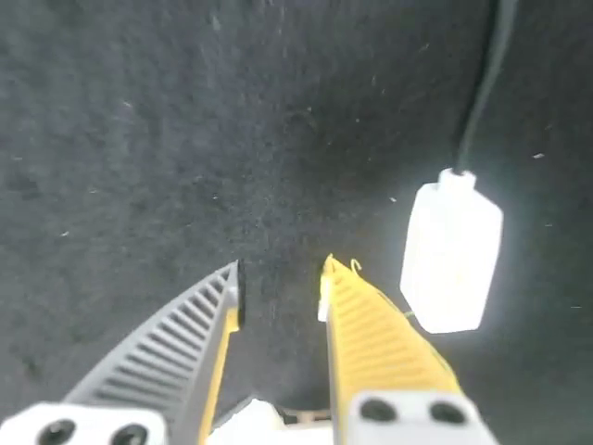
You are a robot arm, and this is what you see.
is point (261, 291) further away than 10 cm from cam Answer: Yes
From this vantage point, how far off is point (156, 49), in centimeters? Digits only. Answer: 12.4
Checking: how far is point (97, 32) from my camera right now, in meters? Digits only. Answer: 0.121
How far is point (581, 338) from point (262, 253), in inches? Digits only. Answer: 6.0
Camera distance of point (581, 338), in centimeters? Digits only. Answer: 19.3
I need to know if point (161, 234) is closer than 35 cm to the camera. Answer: Yes
